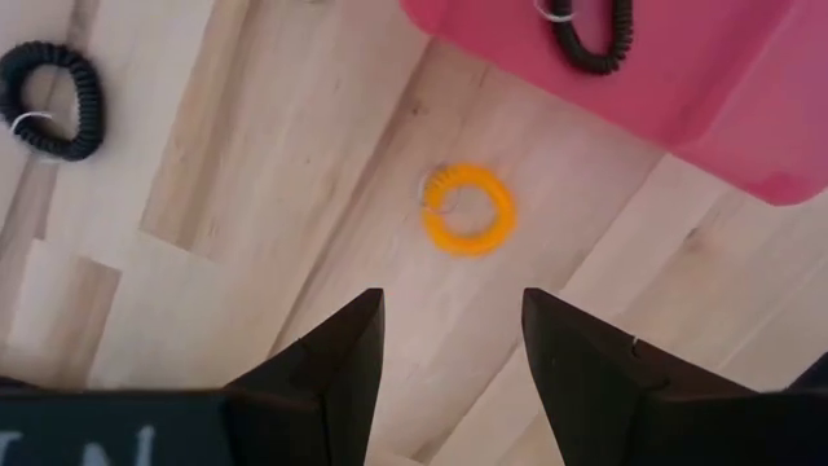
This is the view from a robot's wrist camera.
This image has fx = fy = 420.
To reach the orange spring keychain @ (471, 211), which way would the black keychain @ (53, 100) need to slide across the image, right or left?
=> right
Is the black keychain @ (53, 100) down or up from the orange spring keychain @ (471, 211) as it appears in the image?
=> up
